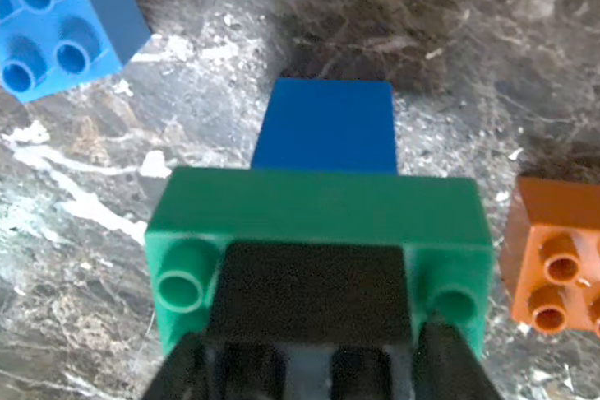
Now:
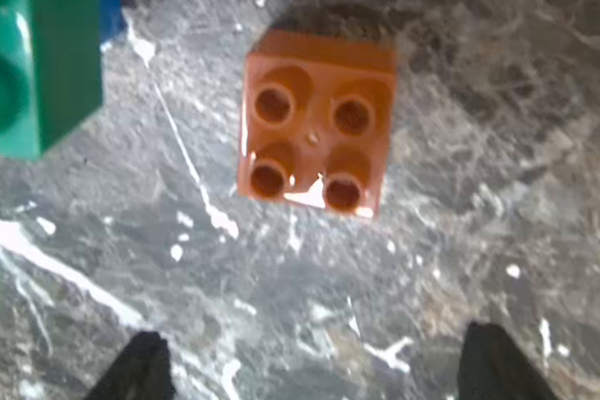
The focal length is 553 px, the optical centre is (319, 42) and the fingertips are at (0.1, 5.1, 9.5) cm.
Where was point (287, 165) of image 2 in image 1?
[566, 306]
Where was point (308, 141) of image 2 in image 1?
[579, 284]
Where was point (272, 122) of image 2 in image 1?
[560, 280]
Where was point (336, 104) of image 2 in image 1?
out of view
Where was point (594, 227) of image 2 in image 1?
out of view
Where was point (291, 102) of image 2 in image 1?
[579, 267]
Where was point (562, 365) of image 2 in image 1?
out of view
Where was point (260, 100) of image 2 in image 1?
[553, 265]
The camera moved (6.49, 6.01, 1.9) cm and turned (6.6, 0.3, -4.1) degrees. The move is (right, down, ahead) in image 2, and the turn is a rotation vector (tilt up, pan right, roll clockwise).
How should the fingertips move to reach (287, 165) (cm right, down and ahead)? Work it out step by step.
Same point in image 1: (566, 306)
Lens distortion: small
With the camera's turn undone = (566, 306) rotated by (-6.6, -0.3, 4.1) degrees = (556, 407)
Parallax in x = 556 − 287 = 269 px
Pixels from centre = 556 − 319 = 237 px
Depth = (focal length × move right − pixels from centre × move ahead) ÷ parallax = (553 × 6.49 − 237 × 1.9) ÷ 269 = (3588.97 − 450.3) ÷ 269 = 3138.67 ÷ 269 = 11.7 cm
Right of the camera ≈ -0.7 cm
Down from the camera ≈ 2.4 cm
Offset = (right, down, depth) − fingertips = (-0.7, 2.4, 11.7) − (0.1, 5.1, 9.5) = (-0.8, -2.7, 2.2) cm
Between the fingers? no
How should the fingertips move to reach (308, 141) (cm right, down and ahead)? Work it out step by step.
Same point in image 1: (579, 284)
Lens distortion: small
With the camera's turn undone = (579, 284) rotated by (-6.6, -0.3, 4.1) degrees = (570, 383)
Parallax in x = 570 − 308 = 262 px
Pixels from centre = 570 − 319 = 251 px
Depth = (focal length × move right − pixels from centre × move ahead) ÷ parallax = (553 × 6.49 − 251 × 1.9) ÷ 262 = (3588.97 − 476.9) ÷ 262 = 3112.07 ÷ 262 = 11.9 cm
Right of the camera = (x − centre x) × depth ÷ focal length = (308 − 319) × 11.9 ÷ 553 = -0.2 cm
Down from the camera = (y − centre y) × depth ÷ focal length = (141 − 42) × 11.9 ÷ 553 = 2.1 cm
Offset = (right, down, depth) − fingertips = (-0.2, 2.1, 11.9) − (0.1, 5.1, 9.5) = (-0.3, -3.0, 2.4) cm
Between the fingers? no
